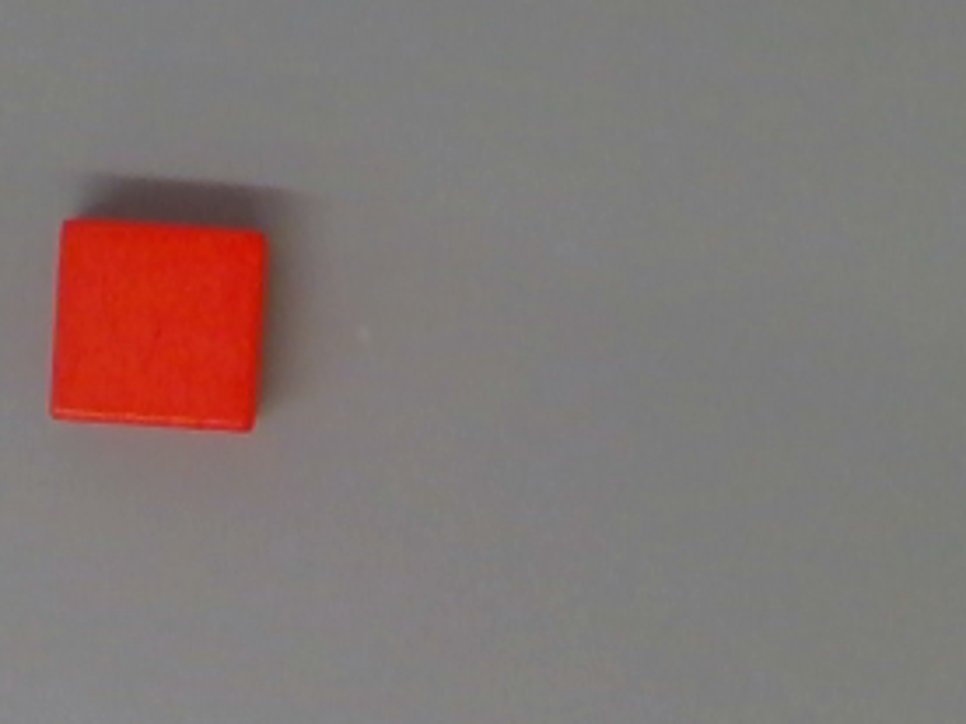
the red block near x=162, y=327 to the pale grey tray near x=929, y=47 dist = 18 cm
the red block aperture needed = 4 cm
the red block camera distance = 46 cm
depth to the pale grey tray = 48 cm
